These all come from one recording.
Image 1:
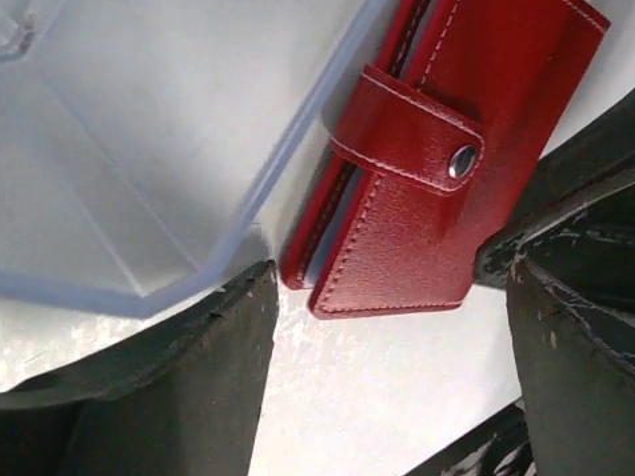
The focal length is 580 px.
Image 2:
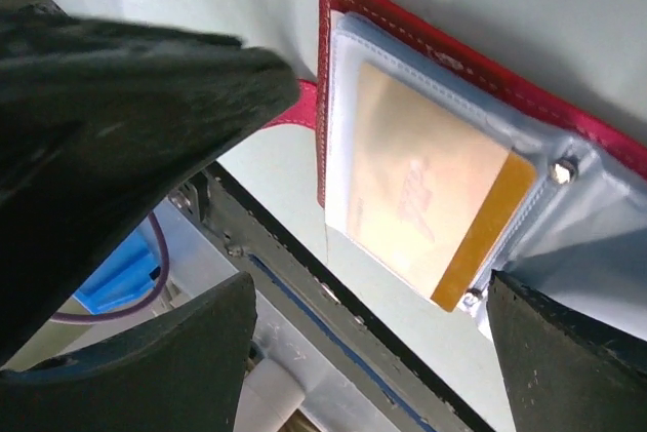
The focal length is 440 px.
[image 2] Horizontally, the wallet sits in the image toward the right.
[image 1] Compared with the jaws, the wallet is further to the right in the image.
